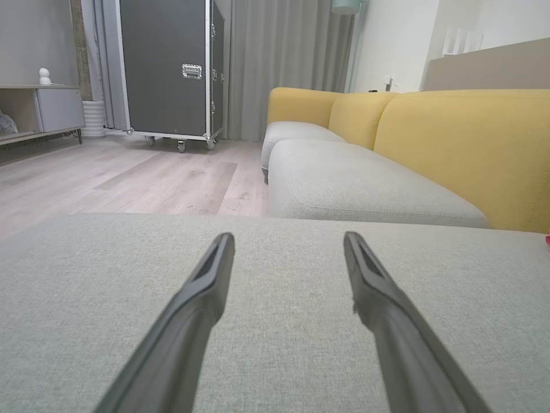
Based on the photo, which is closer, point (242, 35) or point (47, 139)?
point (47, 139)

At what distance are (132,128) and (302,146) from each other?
74.66 inches

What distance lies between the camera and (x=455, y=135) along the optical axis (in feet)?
3.099

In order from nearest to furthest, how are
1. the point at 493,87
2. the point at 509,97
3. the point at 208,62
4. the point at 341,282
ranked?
the point at 341,282 → the point at 509,97 → the point at 493,87 → the point at 208,62

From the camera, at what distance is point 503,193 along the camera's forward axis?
721mm

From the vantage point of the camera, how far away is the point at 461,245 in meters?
0.412

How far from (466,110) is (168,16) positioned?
2.284 m

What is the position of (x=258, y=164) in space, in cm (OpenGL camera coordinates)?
(-14.0, 36.3, -247.7)

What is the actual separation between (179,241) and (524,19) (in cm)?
191.9

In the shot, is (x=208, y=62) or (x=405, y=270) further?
(x=208, y=62)

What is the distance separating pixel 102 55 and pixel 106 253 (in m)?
3.735

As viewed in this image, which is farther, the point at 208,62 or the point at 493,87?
the point at 208,62

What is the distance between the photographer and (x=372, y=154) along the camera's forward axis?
51.55 inches

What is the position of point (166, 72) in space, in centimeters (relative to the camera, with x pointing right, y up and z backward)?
(-89.5, 110.7, -237.2)

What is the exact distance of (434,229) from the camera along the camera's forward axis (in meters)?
0.492

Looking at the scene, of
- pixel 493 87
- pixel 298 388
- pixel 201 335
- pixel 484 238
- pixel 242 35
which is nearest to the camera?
pixel 201 335

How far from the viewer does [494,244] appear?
1.423 feet

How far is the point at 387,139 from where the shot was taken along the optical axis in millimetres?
1495

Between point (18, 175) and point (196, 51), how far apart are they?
5.047 feet

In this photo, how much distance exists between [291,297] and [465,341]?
0.525 ft

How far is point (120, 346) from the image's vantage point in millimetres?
210

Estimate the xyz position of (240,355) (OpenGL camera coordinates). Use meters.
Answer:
(-0.026, -0.115, -0.210)

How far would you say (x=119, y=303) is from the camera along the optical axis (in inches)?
9.96
